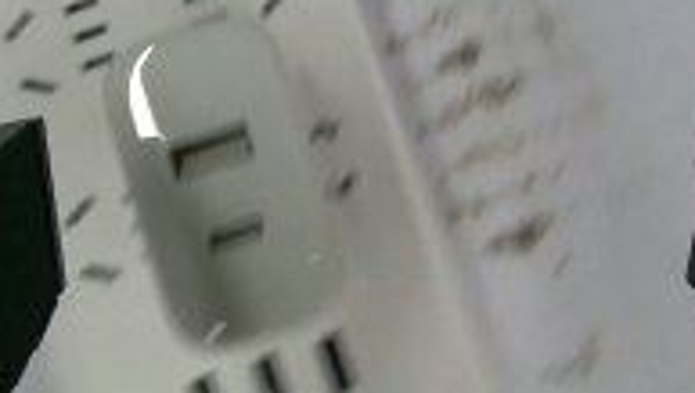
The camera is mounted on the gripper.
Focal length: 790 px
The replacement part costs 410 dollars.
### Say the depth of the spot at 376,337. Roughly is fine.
16 cm

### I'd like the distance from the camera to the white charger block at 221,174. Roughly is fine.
16 cm

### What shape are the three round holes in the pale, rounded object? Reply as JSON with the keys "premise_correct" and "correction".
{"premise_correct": false, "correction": "The object has two slots, not three round holes, and they are roughly rectangular."}

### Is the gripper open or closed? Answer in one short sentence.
The gripper is open, with its dark jaws apart at the left and right edges.

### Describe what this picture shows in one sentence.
A blurry close-up shows a glossy, pale rounded block with two slots on a light surface with dark marks, with dark gripper parts at the edges and brownish smudges on the right.

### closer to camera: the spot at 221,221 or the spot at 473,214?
The spot at 221,221

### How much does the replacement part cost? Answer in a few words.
410 dollars

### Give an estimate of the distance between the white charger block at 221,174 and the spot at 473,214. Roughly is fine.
6 cm

